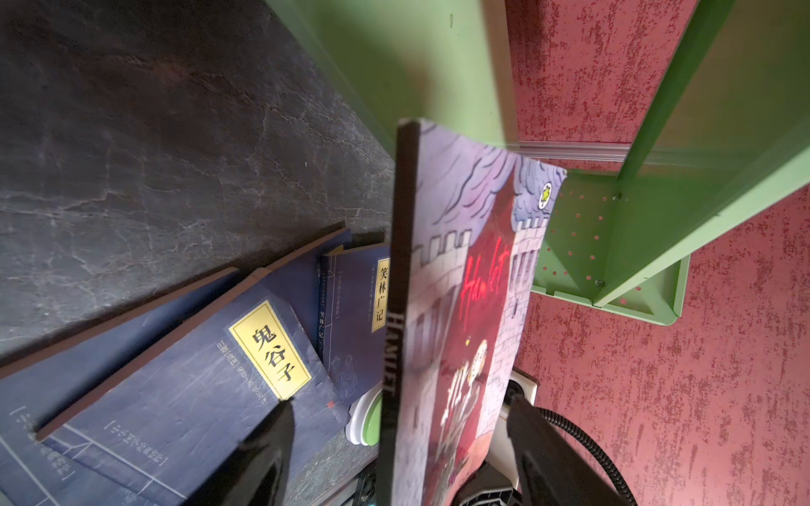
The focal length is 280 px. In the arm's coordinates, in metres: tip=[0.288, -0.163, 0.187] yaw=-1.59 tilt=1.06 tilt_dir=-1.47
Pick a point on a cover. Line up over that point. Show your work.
Cover: pixel (161, 429)
Going straight down, the gripper lands at: (156, 285)
Offset right in the picture ≈ -0.026 m
Offset up in the picture ≈ -0.078 m
Picture right, in the arm's axes = (cos(yaw), sin(yaw)) = (cos(-1.59), sin(-1.59)) = (-0.019, -1.000)
Picture up, in the arm's axes = (-sin(yaw), cos(yaw)) = (1.000, -0.019)
Move = offset right × picture right + offset up × picture up = -0.026 × (-0.019, -1.000) + (-0.078) × (1.000, -0.019) = (-0.078, 0.027) m
Goal = tip + move = (0.288, -0.163) + (-0.078, 0.027) = (0.210, -0.136) m
Distance to move = √((-0.078)² + 0.027²) = 0.083 m
Already lined up (within 0.02 m)? 0.083 ≥ 0.02, so no
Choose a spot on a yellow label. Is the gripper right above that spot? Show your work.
Yellow label: pixel (260, 334)
Going straight down, the gripper lands at: (156, 285)
Offset right in the picture ≈ 0.040 m
Offset up in the picture ≈ -0.049 m
Picture right, in the arm's axes = (cos(yaw), sin(yaw)) = (cos(-1.59), sin(-1.59)) = (-0.019, -1.000)
Picture up, in the arm's axes = (-sin(yaw), cos(yaw)) = (1.000, -0.019)
Move = offset right × picture right + offset up × picture up = 0.040 × (-0.019, -1.000) + (-0.049) × (1.000, -0.019) = (-0.050, -0.039) m
Goal = tip + move = (0.288, -0.163) + (-0.050, -0.039) = (0.238, -0.202) m
Distance to move = √((-0.050)² + (-0.039)²) = 0.063 m
Lined up (within 0.02 m)? 0.063 ≥ 0.02, so no
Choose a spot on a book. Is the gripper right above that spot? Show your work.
Book: pixel (355, 269)
Going straight down, the gripper lands at: (156, 285)
Offset right in the picture ≈ 0.162 m
Offset up in the picture ≈ -0.049 m, after correcting for the viewing angle (in raw pixels, the point is above the landing spot)
Picture right, in the arm's axes = (cos(yaw), sin(yaw)) = (cos(-1.59), sin(-1.59)) = (-0.019, -1.000)
Picture up, in the arm's axes = (-sin(yaw), cos(yaw)) = (1.000, -0.019)
Move = offset right × picture right + offset up × picture up = 0.162 × (-0.019, -1.000) + (-0.049) × (1.000, -0.019) = (-0.052, -0.161) m
Goal = tip + move = (0.288, -0.163) + (-0.052, -0.161) = (0.236, -0.324) m
Distance to move = √((-0.052)² + (-0.161)²) = 0.169 m
Lined up (within 0.02 m)? 0.169 ≥ 0.02, so no
